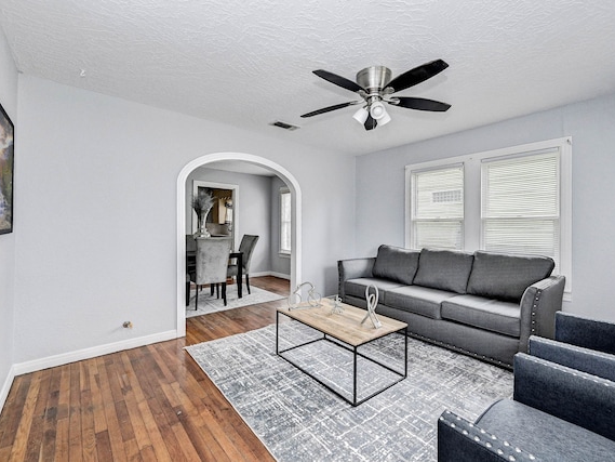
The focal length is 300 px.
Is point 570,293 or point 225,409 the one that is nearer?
point 225,409

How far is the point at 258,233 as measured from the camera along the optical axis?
7497 mm

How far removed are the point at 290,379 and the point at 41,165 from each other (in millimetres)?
2883

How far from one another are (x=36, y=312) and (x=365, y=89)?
340cm

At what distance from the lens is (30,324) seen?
8.92ft

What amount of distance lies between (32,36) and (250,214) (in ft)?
17.4

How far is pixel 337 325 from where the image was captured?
8.33 ft

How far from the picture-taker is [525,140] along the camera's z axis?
11.2ft

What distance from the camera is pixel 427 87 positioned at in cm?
271

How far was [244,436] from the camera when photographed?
1.86 metres

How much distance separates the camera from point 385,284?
3988 millimetres

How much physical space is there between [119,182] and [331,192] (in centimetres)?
307

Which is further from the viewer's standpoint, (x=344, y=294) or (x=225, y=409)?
(x=344, y=294)

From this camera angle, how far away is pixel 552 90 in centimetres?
275

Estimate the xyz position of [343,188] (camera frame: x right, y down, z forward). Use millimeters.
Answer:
(643, -751, 5308)

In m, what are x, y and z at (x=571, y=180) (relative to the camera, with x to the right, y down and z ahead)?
(2.81, -0.54, 3.08)

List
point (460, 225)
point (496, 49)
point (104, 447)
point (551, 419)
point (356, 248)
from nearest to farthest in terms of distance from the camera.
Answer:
point (551, 419) < point (104, 447) < point (496, 49) < point (460, 225) < point (356, 248)

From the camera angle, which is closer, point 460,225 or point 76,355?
point 76,355

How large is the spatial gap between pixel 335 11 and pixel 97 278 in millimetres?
3111

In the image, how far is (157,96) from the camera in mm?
3083

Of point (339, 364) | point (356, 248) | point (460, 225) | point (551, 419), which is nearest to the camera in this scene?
point (551, 419)

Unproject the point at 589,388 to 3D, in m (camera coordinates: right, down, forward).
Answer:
(1.19, 0.67, 1.22)

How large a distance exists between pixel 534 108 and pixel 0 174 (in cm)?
469
